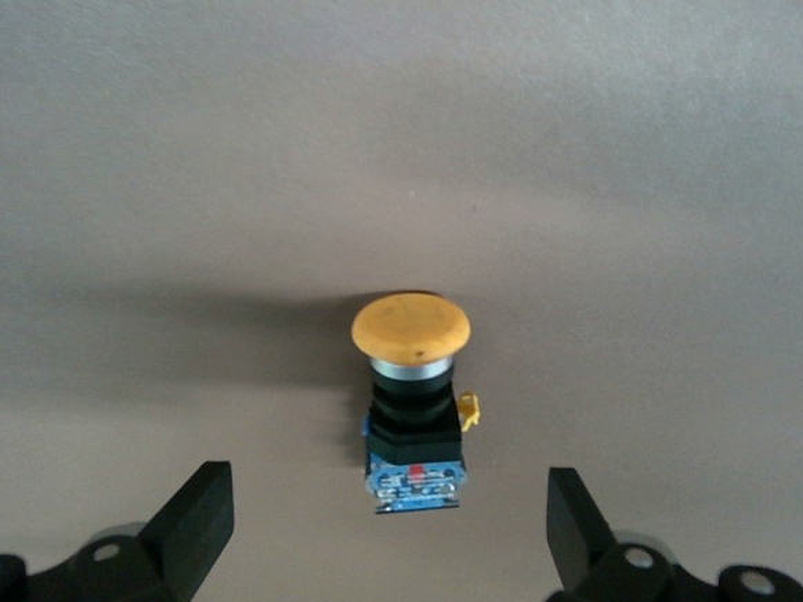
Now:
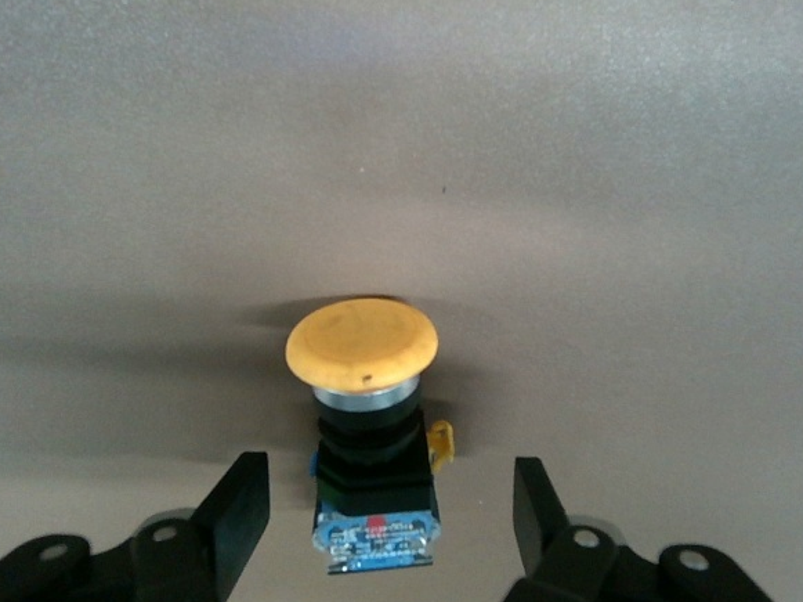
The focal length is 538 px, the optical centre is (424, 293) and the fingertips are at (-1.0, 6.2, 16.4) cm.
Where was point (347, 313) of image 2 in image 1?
[398, 305]
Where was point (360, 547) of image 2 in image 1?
[402, 491]
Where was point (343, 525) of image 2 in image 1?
[390, 472]
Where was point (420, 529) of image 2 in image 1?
[451, 477]
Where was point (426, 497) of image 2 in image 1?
[457, 451]
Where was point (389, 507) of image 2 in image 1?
[427, 458]
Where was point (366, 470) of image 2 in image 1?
[411, 428]
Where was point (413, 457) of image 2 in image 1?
[448, 419]
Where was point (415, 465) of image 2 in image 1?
[449, 425]
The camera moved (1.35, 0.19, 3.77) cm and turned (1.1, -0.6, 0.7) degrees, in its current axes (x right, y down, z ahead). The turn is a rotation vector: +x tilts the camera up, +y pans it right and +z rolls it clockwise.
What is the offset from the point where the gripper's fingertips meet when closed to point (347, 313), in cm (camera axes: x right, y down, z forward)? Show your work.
Same point in image 1: (398, 305)
Lens distortion: small
Without the rotation = (398, 305) rotated by (-1.1, 0.6, -0.7) degrees = (404, 316)
Disparity in x = 404 - 347 = 57 px
Pixels from centre = 404 - 424 = -20 px
Depth = (focal length * move right - pixels from centre * move ahead) / disparity = (538 * 1.35 - (-20) * 3.77) / 57 = (726.3 - (-75.4)) / 57 = 801.7 / 57 = 14.1 cm
Right of the camera = (x - centre x) * depth / focal length = (347 - 424) * 14.1 / 538 = -2.0 cm
Down from the camera = (y - centre y) * depth / focal length = (313 - 293) * 14.1 / 538 = 0.5 cm
From the fingertips = (right, down, depth) - fingertips = (-2.0, 0.5, 14.1) - (-1.0, 6.2, 16.4) = (-1.0, -5.7, -2.3) cm
Between the fingers? no
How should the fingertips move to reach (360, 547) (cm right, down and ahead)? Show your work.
Same point in image 1: (402, 491)
Lens distortion: small
Without the rotation = (402, 491) rotated by (-1.1, 0.6, -0.7) degrees = (410, 503)
Disparity in x = 410 - 360 = 50 px
Pixels from centre = 410 - 424 = -14 px
Depth = (focal length * move right - pixels from centre * move ahead) / disparity = (538 * 1.35 - (-14) * 3.77) / 50 = (726.3 - (-52.78)) / 50 = 779.08 / 50 = 15.6 cm
Right of the camera = (x - centre x) * depth / focal length = (360 - 424) * 15.6 / 538 = -1.9 cm
Down from the camera = (y - centre y) * depth / focal length = (547 - 293) * 15.6 / 538 = 7.4 cm
From the fingertips = (right, down, depth) - fingertips = (-1.9, 7.4, 15.6) - (-1.0, 6.2, 16.4) = (-0.9, 1.2, -0.8) cm
Between the fingers? maybe
